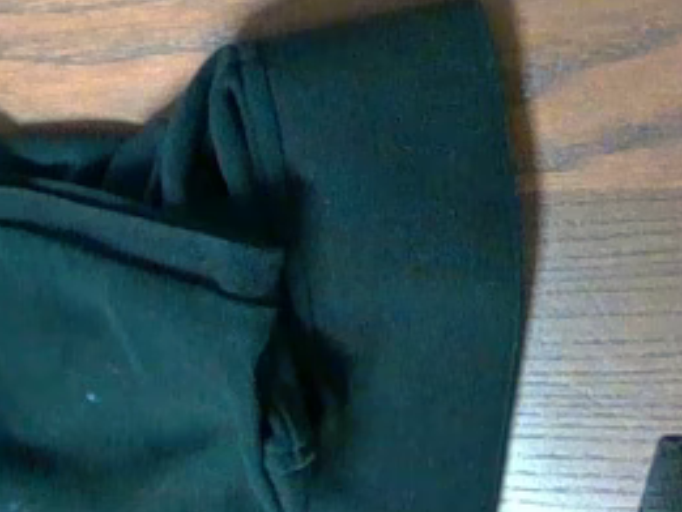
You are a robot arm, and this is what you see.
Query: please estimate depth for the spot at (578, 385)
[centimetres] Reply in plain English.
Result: The camera sees the spot at (578, 385) at a depth of 25.8 cm.
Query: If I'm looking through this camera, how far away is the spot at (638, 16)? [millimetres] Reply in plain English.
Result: From where the picture was taken, the spot at (638, 16) is about 228 mm away.
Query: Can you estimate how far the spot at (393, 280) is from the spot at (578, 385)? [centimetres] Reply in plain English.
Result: The straight-line distance between the spot at (578, 385) and the spot at (393, 280) is 6.1 cm.
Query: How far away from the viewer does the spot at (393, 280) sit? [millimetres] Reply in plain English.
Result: The spot at (393, 280) appears at a camera distance of 250 mm.
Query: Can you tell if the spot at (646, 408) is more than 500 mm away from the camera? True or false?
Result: False
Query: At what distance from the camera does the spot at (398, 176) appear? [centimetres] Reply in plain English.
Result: The spot at (398, 176) sits 24.0 cm from the camera.
